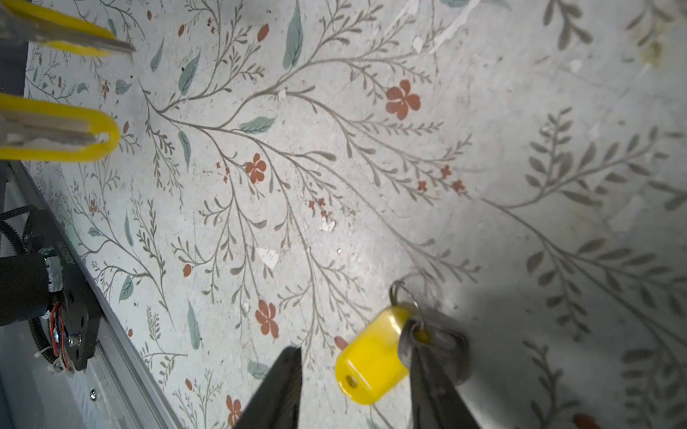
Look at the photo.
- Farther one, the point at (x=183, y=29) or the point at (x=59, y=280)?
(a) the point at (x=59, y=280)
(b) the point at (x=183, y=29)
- a
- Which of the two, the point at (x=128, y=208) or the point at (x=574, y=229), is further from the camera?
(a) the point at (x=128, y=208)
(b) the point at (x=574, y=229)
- a
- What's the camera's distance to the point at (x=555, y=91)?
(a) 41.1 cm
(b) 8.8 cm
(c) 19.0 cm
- b
